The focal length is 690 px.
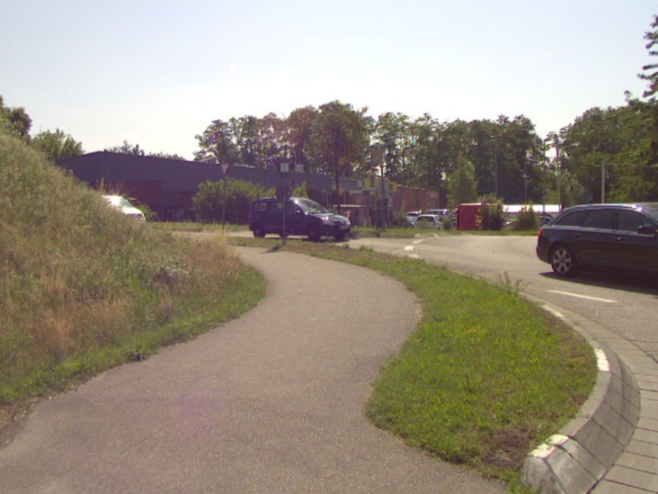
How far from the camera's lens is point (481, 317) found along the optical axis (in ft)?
29.3

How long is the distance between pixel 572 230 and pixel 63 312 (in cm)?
1101

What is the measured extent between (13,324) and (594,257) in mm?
11365

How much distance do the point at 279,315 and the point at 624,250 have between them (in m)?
7.41

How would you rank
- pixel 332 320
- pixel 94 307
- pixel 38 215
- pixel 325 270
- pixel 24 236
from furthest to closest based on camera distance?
pixel 325 270, pixel 38 215, pixel 24 236, pixel 332 320, pixel 94 307

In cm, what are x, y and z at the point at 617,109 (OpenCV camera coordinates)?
(895, -425, 2422)

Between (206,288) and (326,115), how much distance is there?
21.5 m

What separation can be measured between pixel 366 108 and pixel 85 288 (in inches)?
945

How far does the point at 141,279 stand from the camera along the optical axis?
35.5 feet

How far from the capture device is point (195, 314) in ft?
31.0

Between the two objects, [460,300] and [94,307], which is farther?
[460,300]

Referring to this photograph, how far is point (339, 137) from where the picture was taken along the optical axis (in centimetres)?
3059

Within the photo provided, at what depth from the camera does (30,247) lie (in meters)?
9.67

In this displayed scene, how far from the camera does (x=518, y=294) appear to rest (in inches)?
441

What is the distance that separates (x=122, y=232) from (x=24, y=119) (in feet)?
183

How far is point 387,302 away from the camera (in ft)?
35.2

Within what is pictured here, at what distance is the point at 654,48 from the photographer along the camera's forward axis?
23.4 m

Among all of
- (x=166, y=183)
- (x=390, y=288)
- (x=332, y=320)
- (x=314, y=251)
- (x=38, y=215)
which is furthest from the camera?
(x=166, y=183)

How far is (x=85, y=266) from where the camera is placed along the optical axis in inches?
401

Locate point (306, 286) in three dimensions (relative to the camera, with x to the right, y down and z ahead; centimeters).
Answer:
(-44, 69, 1289)

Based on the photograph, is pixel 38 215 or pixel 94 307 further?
pixel 38 215

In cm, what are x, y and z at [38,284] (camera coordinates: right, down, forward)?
(-359, 47, 816)

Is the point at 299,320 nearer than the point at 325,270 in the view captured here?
Yes
